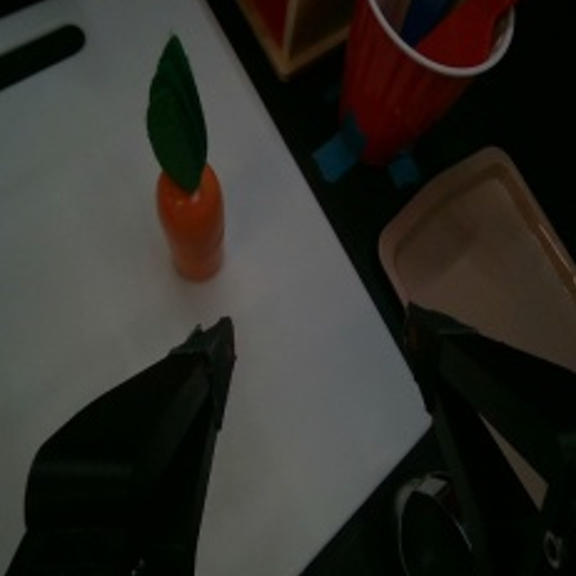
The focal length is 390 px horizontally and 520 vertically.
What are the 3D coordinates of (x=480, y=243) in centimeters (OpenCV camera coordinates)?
(16.4, -2.9, 32.8)

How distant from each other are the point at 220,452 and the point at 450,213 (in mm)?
235

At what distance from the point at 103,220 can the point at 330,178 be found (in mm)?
174

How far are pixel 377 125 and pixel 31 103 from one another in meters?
0.258

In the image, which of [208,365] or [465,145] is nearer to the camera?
[208,365]

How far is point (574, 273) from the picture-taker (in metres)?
0.324

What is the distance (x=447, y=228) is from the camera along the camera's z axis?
1.070 feet

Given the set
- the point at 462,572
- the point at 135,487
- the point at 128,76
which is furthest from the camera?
the point at 128,76

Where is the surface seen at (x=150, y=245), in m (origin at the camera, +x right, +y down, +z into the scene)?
(-0.098, -0.023, 0.283)

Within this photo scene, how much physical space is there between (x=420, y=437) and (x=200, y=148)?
210 millimetres

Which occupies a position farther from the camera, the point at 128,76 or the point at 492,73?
the point at 492,73

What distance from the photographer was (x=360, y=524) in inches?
10.20

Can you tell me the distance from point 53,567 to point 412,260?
0.938 feet

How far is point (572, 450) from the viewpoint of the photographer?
0.070 m

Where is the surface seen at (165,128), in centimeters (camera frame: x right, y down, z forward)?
(-5.5, -5.4, 17.7)

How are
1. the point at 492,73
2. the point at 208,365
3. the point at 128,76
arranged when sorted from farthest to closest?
the point at 492,73, the point at 128,76, the point at 208,365

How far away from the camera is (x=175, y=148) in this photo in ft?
0.609

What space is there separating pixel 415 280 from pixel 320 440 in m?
0.121

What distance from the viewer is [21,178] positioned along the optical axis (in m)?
0.280

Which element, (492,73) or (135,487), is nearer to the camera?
(135,487)

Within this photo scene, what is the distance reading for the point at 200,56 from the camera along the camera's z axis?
330 mm

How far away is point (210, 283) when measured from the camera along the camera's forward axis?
28.4 centimetres

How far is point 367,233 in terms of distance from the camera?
31.5 cm
